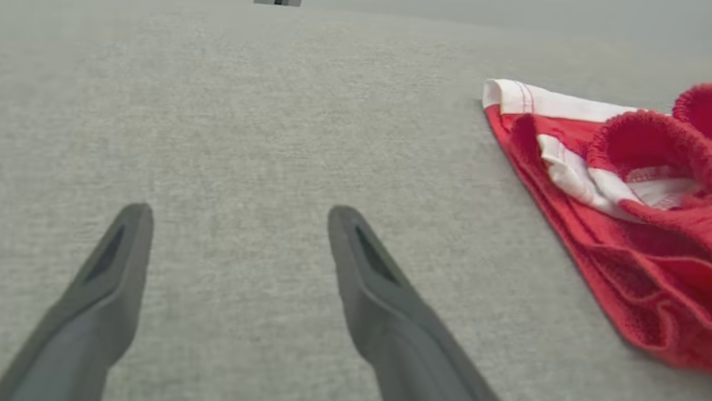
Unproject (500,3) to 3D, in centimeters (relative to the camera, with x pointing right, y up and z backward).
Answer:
(21.7, 30.0, -75.7)

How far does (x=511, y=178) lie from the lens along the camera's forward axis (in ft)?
0.702

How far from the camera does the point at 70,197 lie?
140 millimetres

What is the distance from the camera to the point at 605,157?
21.7cm

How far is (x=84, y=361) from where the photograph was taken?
0.063 metres

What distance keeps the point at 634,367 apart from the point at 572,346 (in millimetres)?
19

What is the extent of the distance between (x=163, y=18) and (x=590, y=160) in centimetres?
22.0

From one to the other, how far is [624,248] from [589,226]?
0.052 ft

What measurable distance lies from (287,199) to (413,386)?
0.105 metres

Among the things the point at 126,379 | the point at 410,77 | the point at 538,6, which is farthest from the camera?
the point at 538,6

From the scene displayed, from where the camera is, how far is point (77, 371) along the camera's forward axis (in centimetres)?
6.0

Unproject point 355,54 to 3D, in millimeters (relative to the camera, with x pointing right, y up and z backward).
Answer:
(0, 81, -262)

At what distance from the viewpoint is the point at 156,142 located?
0.559ft

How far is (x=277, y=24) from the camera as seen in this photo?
268 millimetres

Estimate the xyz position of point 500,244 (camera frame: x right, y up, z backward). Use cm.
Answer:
(5.1, -1.6, -18.3)

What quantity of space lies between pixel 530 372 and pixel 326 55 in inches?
6.95

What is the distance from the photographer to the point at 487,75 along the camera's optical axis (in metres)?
0.283

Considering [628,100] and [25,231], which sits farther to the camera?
[628,100]

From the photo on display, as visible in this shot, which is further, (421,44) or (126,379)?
(421,44)

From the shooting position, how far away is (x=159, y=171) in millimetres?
159

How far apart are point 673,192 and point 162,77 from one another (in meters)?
0.219

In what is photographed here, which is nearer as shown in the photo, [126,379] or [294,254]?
[126,379]

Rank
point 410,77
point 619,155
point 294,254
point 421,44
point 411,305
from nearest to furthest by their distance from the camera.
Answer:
point 411,305 → point 294,254 → point 619,155 → point 410,77 → point 421,44
